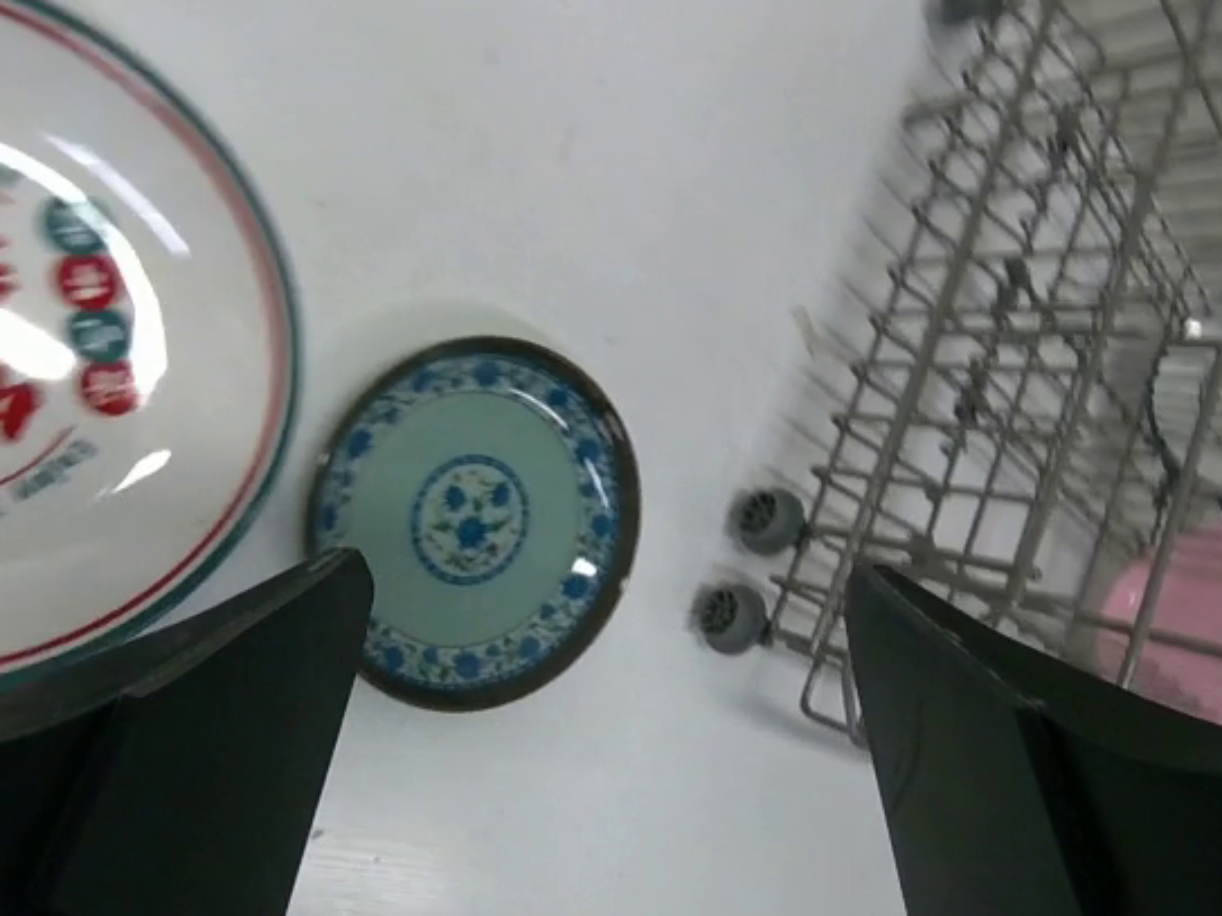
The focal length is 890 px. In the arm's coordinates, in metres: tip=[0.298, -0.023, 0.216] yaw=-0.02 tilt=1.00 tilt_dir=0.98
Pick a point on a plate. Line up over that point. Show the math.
Plate: pixel (482, 476)
Spot straight below the gripper: (253, 481)
Offset right in the image ≈ 0.092 m
Offset up in the image ≈ -0.003 m
Image right, in the arm's axes = (cos(yaw), sin(yaw)) = (cos(-0.02), sin(-0.02)) = (1.000, -0.020)
Image up, in the arm's axes = (-sin(yaw), cos(yaw)) = (0.020, 1.000)
Move = offset right × image right + offset up × image up = 0.092 × (1.000, -0.020) + (-0.003) × (0.020, 1.000) = (0.092, -0.005) m
Target = tip + move = (0.298, -0.023) + (0.092, -0.005) = (0.390, -0.028) m
Length of the move = √(0.092² + (-0.005)²) = 0.092 m
Lined up before moving (within 0.02 m)? 0.092 ≥ 0.02, so no
